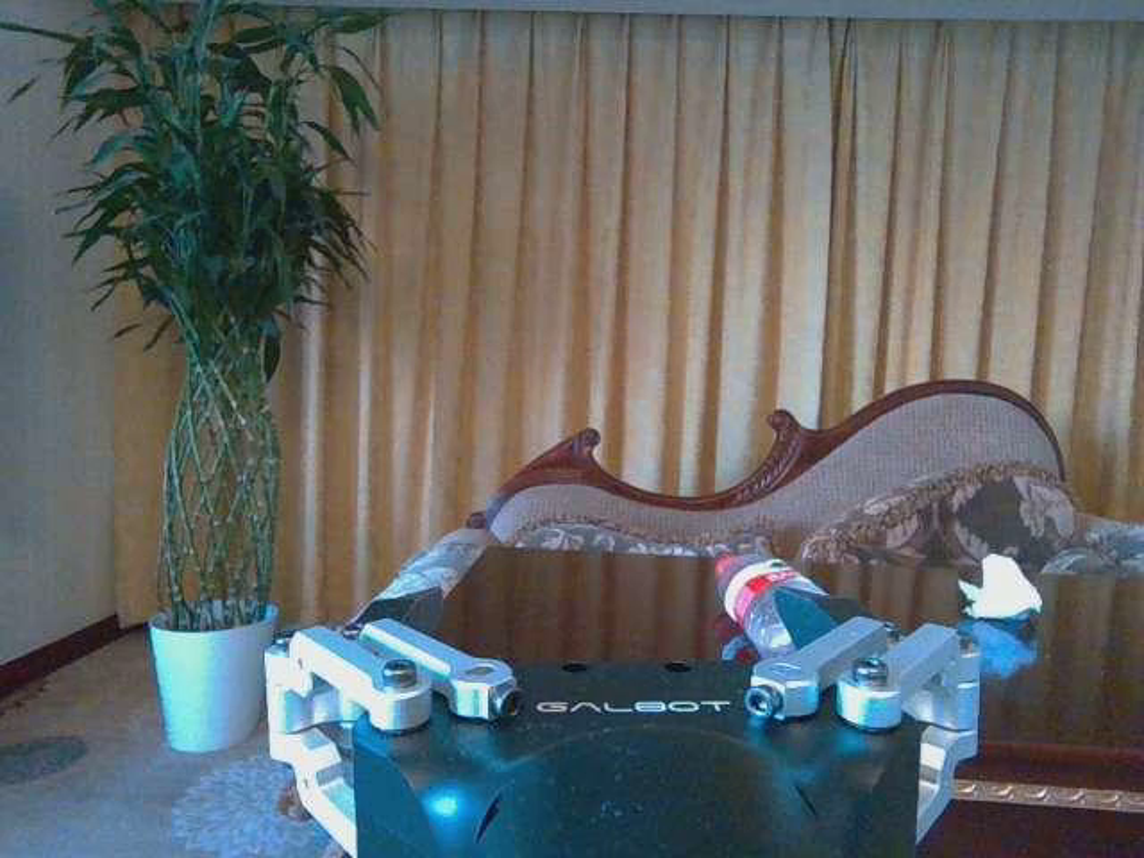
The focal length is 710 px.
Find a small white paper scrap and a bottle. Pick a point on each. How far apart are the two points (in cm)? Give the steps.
Small white paper scrap: pixel (1007, 594), depth ≈ 66.3 cm
Bottle: pixel (748, 576), depth ≈ 61.1 cm
Offset across the image ≈ 26.1 cm
Depth offset = 66.3 - 61.1 = 5.2 cm
Straight-line distance = √(offset across the image² + depth offset²) = √(26.1² + 5.2²) = 26.6 cm
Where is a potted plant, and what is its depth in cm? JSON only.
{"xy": [224, 222], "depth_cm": 182.7}
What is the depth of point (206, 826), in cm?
159.0
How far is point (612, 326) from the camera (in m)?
2.56
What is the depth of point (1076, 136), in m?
2.48
